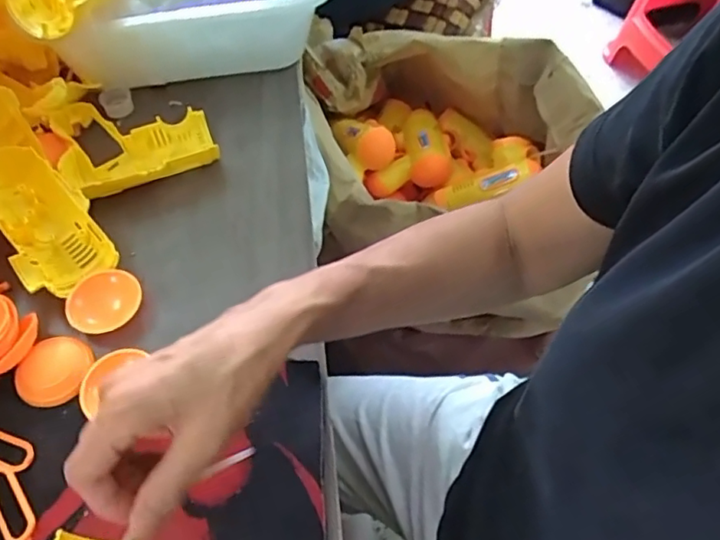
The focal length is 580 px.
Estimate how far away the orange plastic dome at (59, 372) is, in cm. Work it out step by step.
Edge pixels: (14, 371), (88, 371)
Physical size ~ 5.2 cm
Apparent size = 88 - 14 = 74 px
Distance from the camera = focal length * physical size / apparent size = 580 * 5.2 / 74 = 40.8 cm
